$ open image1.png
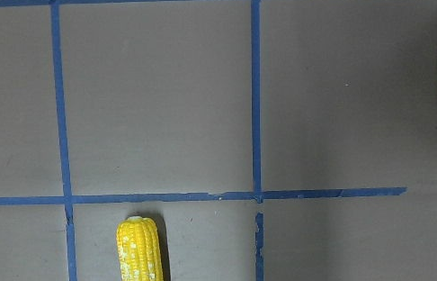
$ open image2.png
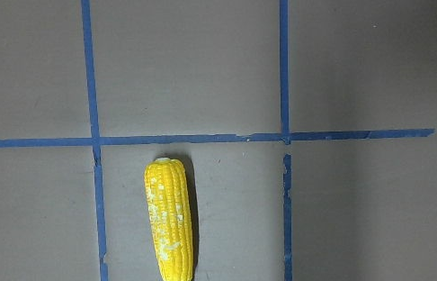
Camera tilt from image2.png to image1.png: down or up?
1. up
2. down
1
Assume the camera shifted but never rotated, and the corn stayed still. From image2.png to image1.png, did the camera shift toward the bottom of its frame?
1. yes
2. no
2
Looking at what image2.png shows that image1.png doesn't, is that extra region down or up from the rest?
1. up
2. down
2
